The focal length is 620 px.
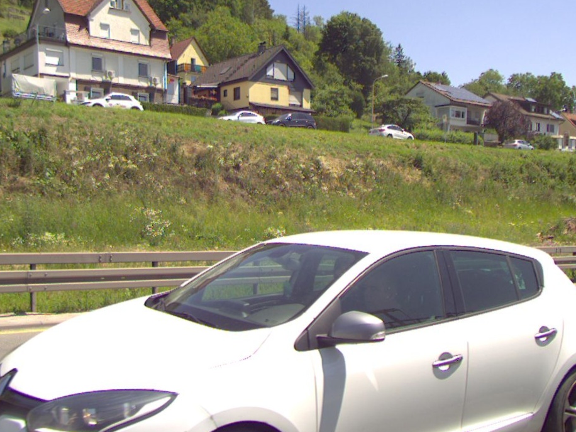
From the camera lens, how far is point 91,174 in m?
23.3

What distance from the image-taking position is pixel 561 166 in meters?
52.8

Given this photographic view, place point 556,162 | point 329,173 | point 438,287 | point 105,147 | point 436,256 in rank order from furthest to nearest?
point 556,162 → point 329,173 → point 105,147 → point 436,256 → point 438,287

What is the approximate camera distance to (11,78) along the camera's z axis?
1289 inches

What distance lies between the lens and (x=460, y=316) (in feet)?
11.4

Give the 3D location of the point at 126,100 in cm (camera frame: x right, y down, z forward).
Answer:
(-1008, -690, 3783)

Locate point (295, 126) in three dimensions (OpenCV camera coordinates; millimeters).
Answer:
(457, -6028, 43651)

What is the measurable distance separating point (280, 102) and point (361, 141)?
935 inches

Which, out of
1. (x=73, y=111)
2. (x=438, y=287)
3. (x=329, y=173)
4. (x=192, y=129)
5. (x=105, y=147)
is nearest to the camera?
(x=438, y=287)

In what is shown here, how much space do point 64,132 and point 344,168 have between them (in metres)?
17.2

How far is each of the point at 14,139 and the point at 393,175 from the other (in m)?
24.0

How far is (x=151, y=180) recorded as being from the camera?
86.4 ft

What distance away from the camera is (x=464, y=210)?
126 feet

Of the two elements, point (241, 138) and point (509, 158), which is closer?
point (241, 138)

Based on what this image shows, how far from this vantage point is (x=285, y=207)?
1191 inches

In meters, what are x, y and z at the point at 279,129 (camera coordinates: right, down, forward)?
(-0.62, -5.47, 41.04)

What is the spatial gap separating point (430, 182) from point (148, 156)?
65.4ft

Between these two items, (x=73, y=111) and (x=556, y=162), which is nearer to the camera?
(x=73, y=111)

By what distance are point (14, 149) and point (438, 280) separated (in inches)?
881

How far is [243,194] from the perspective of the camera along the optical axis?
1189 inches

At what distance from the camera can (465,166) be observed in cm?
4662

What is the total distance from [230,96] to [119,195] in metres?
44.8
